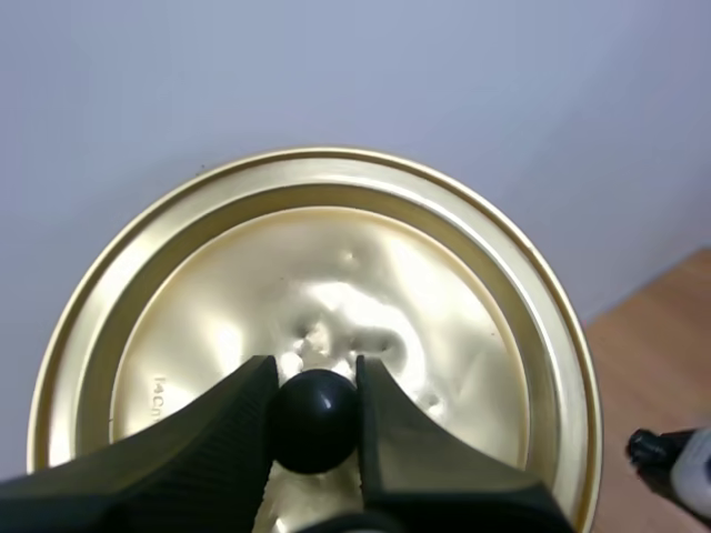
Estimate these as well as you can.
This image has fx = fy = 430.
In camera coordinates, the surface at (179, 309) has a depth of fifteen centimetres.
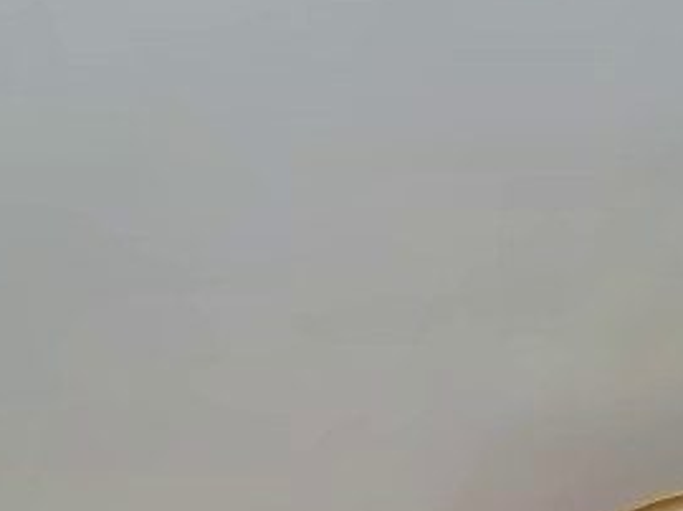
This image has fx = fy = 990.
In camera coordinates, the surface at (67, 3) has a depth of thirty-eight centimetres.
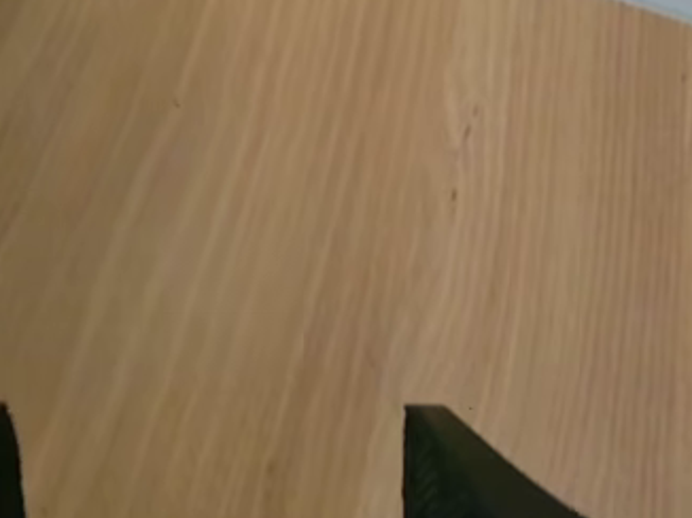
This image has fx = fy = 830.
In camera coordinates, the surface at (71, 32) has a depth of twenty-four centimetres.
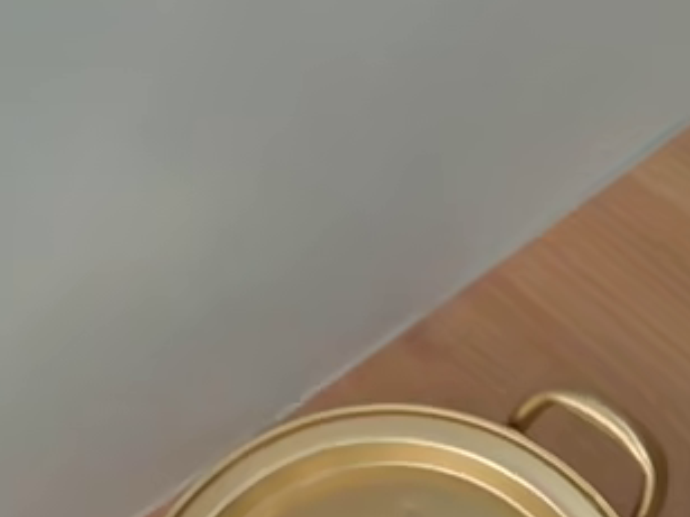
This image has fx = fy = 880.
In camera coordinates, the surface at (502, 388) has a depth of thirty-seven centimetres.
